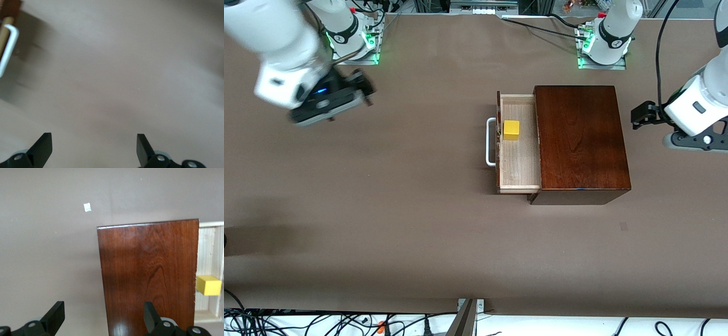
> In the gripper's camera frame: up or down to point at the handle at x=5, y=51?
Up
> what's the side-to-side gap from the fingers to the handle at x=5, y=51
28.4 cm left
